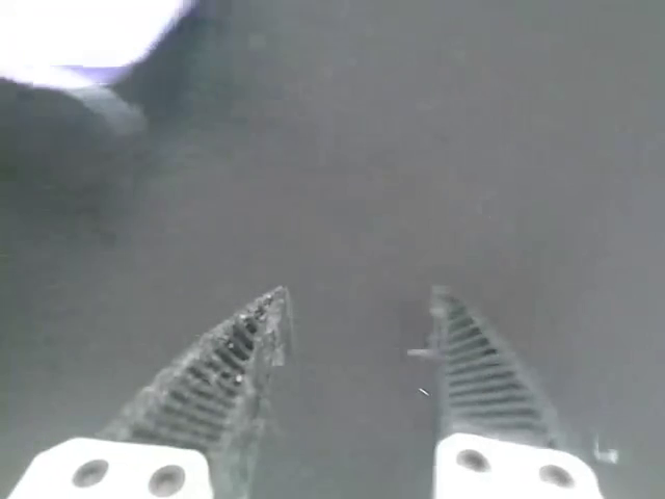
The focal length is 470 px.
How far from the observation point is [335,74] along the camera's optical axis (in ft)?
0.811

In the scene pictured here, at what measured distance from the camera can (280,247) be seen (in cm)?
25.8

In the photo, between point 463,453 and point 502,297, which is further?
point 502,297

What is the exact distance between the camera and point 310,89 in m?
0.246

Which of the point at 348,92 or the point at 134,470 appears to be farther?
the point at 348,92

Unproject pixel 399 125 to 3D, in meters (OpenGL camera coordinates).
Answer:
(0.040, 0.065, -0.258)

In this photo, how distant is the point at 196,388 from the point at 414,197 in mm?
194

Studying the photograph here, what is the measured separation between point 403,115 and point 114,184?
155mm

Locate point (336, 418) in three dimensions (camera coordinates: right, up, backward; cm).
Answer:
(0.6, -10.4, -28.3)

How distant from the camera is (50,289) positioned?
0.786 ft

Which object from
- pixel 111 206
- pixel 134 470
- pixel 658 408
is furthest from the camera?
pixel 658 408

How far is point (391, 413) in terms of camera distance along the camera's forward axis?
28.9cm

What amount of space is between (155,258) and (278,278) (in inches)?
2.58

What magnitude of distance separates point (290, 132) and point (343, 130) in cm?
2.9

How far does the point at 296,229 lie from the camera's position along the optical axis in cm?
25.8

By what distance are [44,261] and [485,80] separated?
0.825 feet

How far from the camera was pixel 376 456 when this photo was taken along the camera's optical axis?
0.960ft

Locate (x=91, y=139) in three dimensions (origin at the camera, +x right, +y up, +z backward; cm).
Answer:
(-11.4, 5.1, -23.1)

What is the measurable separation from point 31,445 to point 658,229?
39.4cm

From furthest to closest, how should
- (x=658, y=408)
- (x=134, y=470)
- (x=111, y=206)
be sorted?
(x=658, y=408)
(x=111, y=206)
(x=134, y=470)

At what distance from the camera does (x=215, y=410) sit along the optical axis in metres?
0.094

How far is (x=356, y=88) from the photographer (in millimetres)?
250
